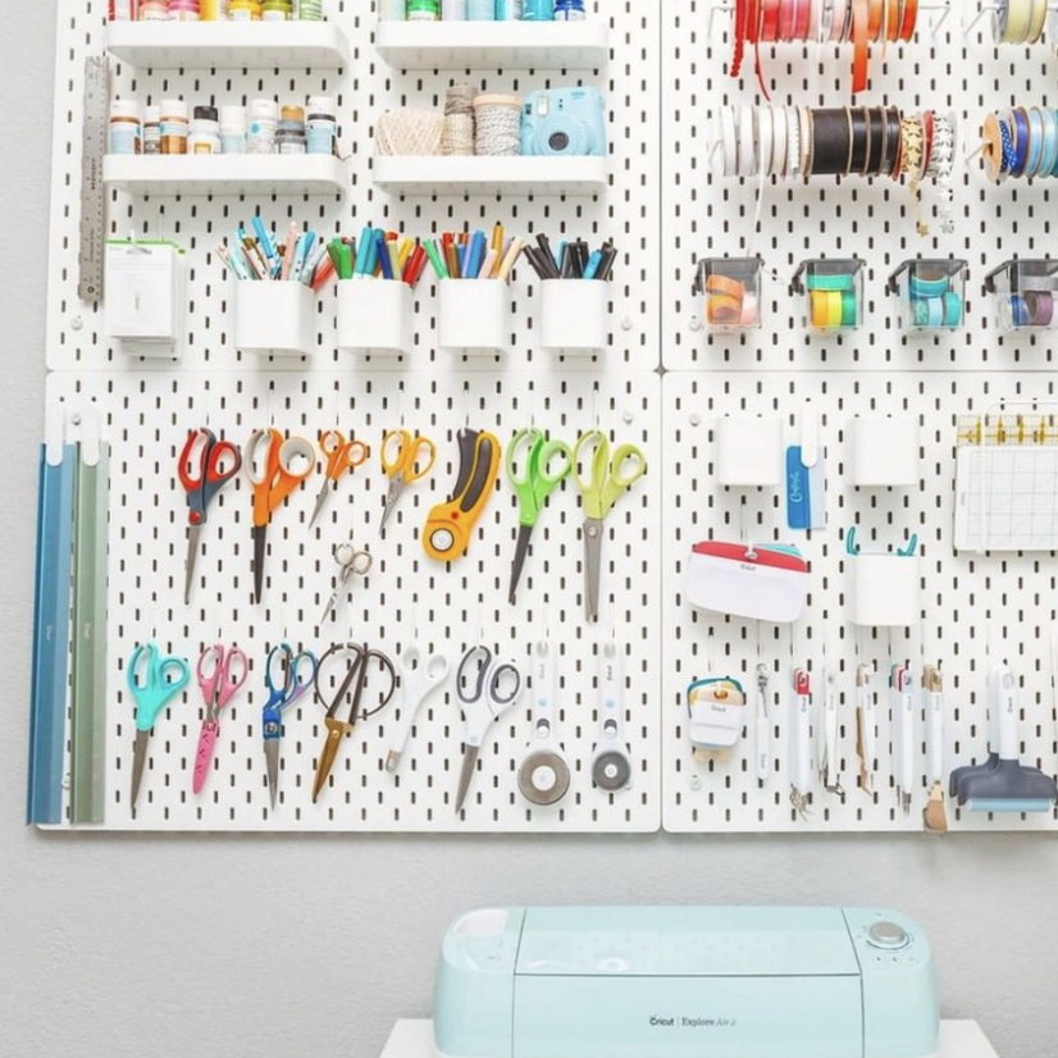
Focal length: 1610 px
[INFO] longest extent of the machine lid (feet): 1.3
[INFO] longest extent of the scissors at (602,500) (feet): 0.8
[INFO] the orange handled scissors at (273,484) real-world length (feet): 0.7
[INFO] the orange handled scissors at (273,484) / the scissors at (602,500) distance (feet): 1.3
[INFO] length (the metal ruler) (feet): 1.0
